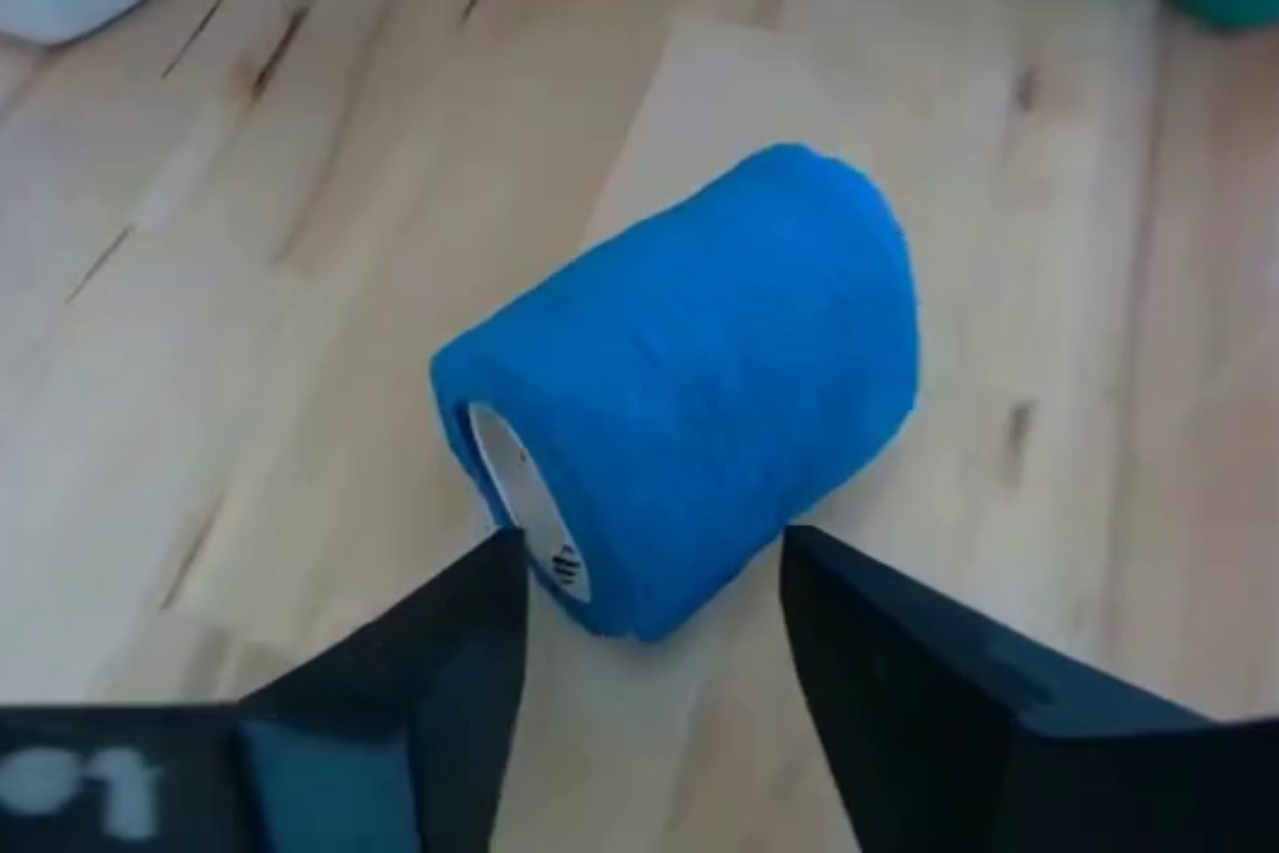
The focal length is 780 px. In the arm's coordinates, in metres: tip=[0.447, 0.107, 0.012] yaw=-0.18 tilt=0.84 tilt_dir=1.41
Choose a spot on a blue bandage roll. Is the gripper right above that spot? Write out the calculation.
Blue bandage roll: at (694, 369)
Where the gripper would land: (663, 563)
Offset right in the picture ~ 0.003 m
Offset up in the picture ~ 0.015 m
Picture right, in the arm's axes = (cos(yaw), sin(yaw)) = (cos(-0.18), sin(-0.18)) = (0.984, -0.179)
Picture up, in the arm's axes = (-sin(yaw), cos(yaw)) = (0.179, 0.984)
Move = offset right * picture right + offset up * picture up = 0.003 * (0.984, -0.179) + 0.015 * (0.179, 0.984) = (0.006, 0.014) m
New position = tip + move = (0.447, 0.107) + (0.006, 0.014) = (0.453, 0.121) m
Length of the move = sqrt(0.006**2 + 0.014**2) = 0.015 m
Lined up (within 0.02 m)? 0.015 < 0.02, so yes
